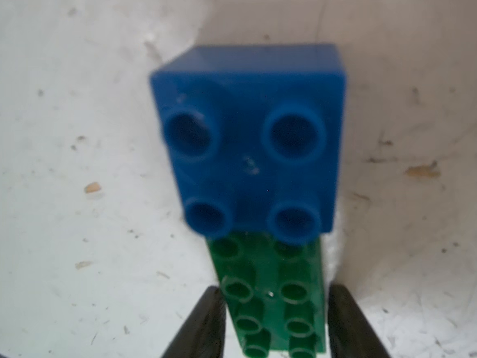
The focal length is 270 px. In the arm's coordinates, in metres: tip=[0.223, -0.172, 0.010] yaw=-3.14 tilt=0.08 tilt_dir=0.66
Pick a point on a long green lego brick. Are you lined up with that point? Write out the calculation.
Long green lego brick: at (270, 297)
Spot straight below the gripper: (276, 301)
Offset right in the image ≈ -0.001 m
Offset up in the image ≈ 0.015 m
Image right, in the arm's axes = (cos(yaw), sin(yaw)) = (cos(-3.14), sin(-3.14)) = (-1.000, -0.002)
Image up, in the arm's axes = (-sin(yaw), cos(yaw)) = (0.002, -1.000)
Move = offset right × image right + offset up × image up = -0.001 × (-1.000, -0.002) + 0.015 × (0.002, -1.000) = (0.001, -0.015) m
Goal = tip + move = (0.223, -0.172) + (0.001, -0.015) = (0.224, -0.187) m
Distance to move = √(0.001² + (-0.015)²) = 0.015 m
Lined up (within 0.02 m)? 0.015 < 0.02, so yes
